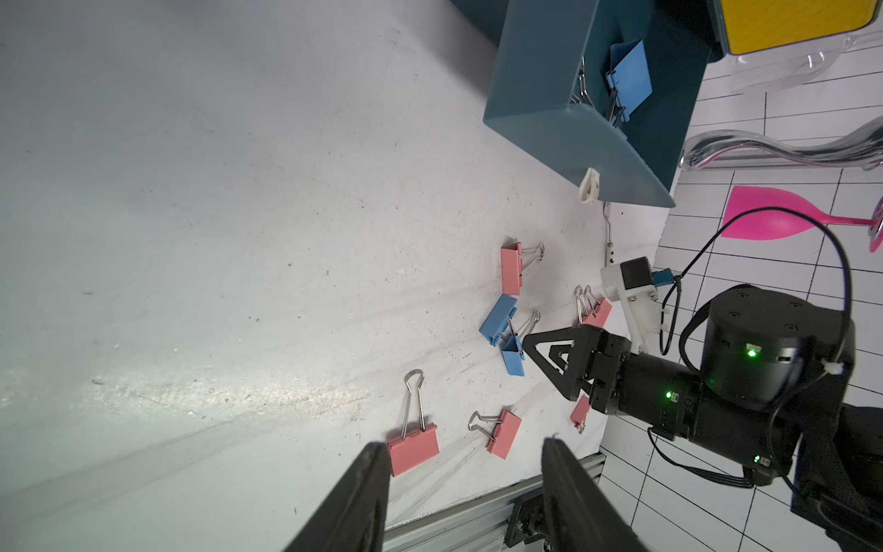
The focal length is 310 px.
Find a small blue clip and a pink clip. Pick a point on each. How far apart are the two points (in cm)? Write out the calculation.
Small blue clip: pixel (492, 328), depth ≈ 33.8 cm
Pink clip: pixel (510, 255), depth ≈ 33.6 cm
Offset across the image ≈ 7.6 cm
Depth offset = 33.8 − 33.6 = 0.2 cm
Straight-line distance = √(offset across the image² + depth offset²) = √(7.6² + 0.2²) = 7.6 cm
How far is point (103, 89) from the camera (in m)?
0.13
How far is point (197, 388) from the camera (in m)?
0.18
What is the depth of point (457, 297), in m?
0.31
